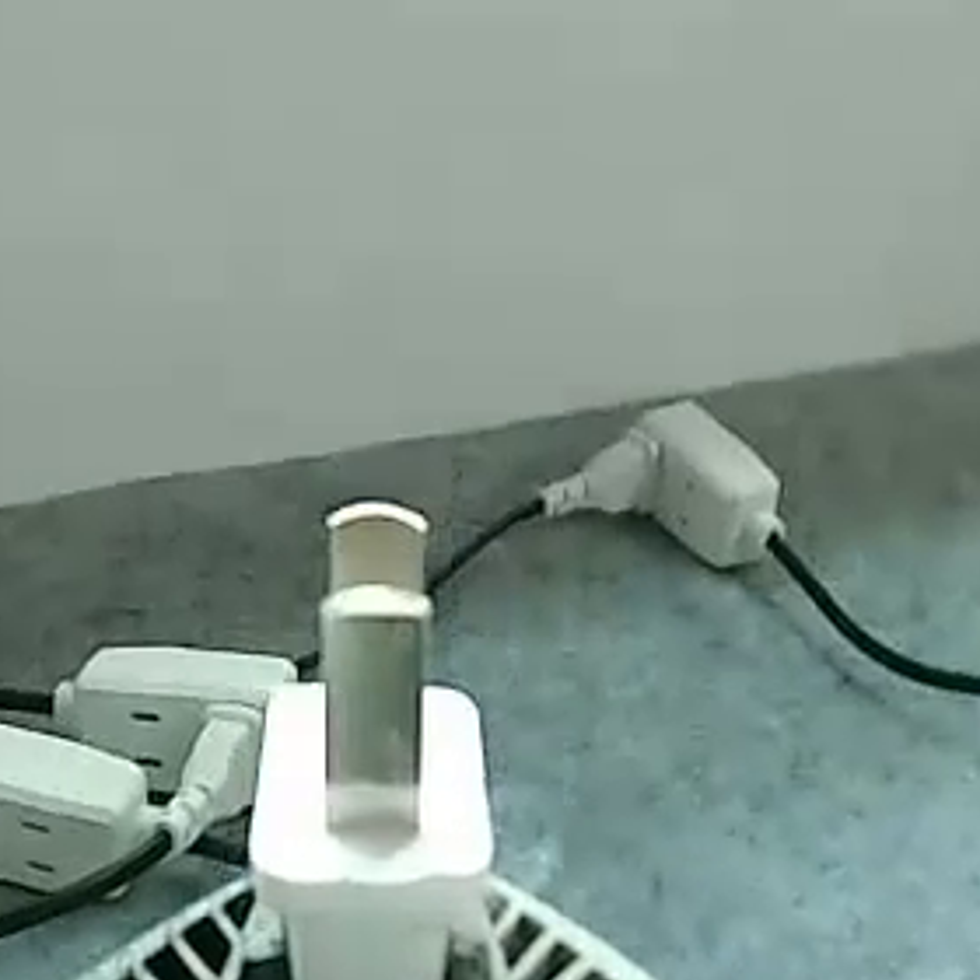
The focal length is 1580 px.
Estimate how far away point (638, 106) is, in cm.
46.9
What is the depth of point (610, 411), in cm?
52.8
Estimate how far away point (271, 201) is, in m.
0.45
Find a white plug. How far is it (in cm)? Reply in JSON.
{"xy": [680, 467], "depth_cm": 45.4}
